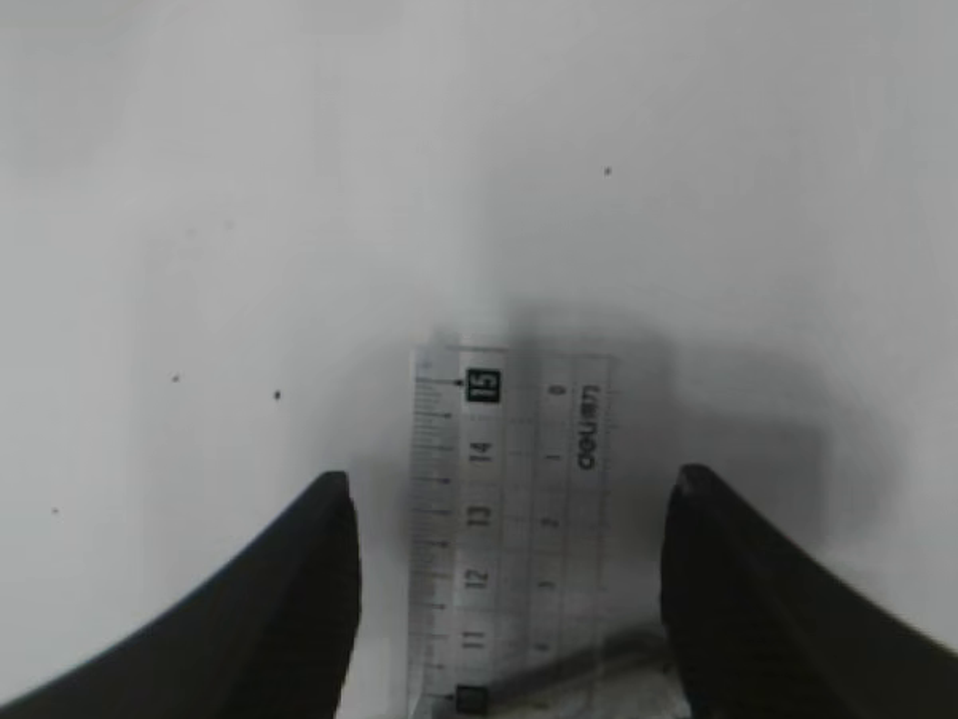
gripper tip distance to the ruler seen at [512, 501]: 0.4 cm
